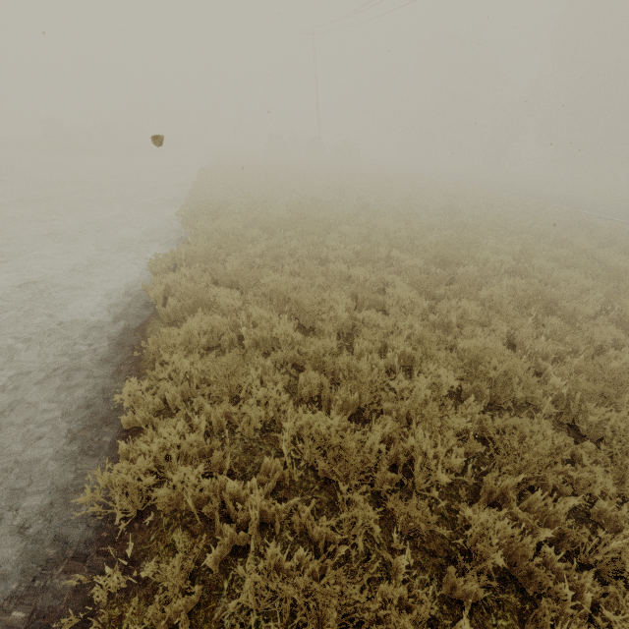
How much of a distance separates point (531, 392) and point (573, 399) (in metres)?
0.45

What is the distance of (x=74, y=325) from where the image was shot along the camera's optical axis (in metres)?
5.39

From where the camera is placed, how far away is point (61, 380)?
4.22 m

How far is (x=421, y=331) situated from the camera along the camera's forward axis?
5.01 meters

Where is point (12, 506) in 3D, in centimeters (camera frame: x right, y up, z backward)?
(-273, -174, -285)

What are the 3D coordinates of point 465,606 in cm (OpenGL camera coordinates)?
(113, -219, -236)

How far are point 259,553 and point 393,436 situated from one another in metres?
1.71

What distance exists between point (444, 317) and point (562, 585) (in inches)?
153

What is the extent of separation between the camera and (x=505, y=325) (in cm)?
528

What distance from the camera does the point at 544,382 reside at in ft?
14.8

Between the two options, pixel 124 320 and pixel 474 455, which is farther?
pixel 124 320

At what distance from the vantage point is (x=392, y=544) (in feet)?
8.72

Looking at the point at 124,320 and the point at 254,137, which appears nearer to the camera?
the point at 124,320

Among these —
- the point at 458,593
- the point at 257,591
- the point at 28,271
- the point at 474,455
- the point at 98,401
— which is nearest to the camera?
the point at 257,591

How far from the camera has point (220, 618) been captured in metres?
2.21

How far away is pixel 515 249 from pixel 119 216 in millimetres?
13592

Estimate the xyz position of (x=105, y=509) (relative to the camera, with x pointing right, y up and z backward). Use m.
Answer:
(-1.88, -1.75, -2.82)

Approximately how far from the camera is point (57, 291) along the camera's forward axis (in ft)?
21.0

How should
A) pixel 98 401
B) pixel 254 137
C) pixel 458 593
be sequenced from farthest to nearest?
pixel 254 137
pixel 98 401
pixel 458 593

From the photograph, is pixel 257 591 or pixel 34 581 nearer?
pixel 257 591
